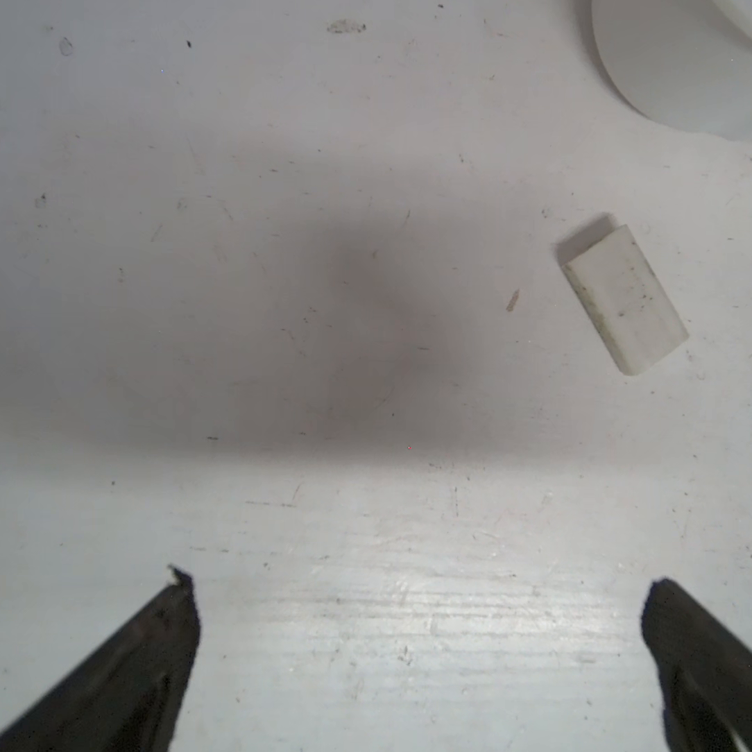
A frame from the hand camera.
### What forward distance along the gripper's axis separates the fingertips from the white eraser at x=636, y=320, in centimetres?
8.4 centimetres.

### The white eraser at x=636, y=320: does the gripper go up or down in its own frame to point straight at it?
Up.

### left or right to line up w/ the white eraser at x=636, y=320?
Right.

